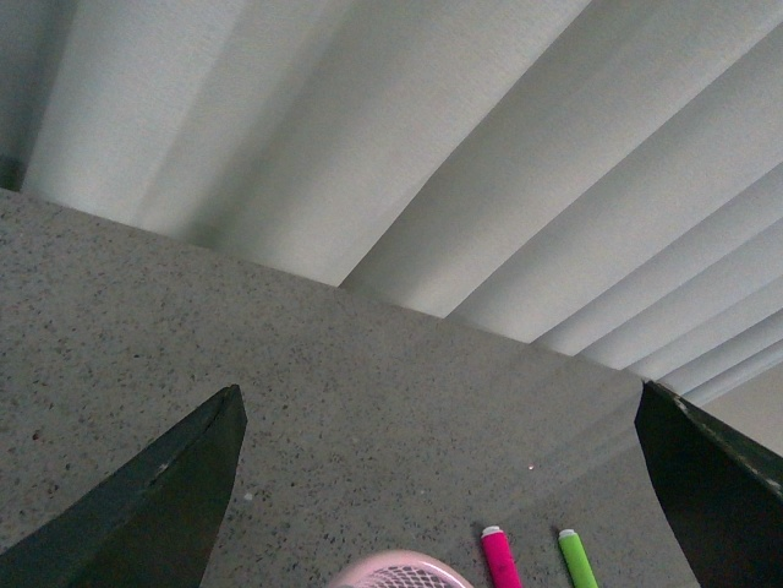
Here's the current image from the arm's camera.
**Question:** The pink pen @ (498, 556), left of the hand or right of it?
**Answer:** Right!

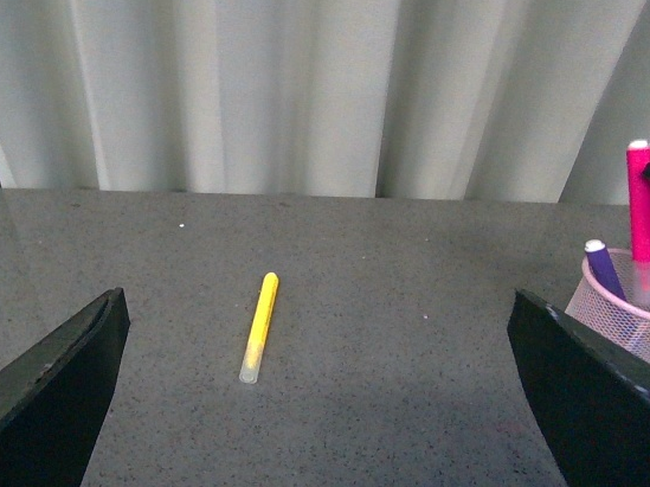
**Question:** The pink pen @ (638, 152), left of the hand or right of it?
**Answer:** Right!

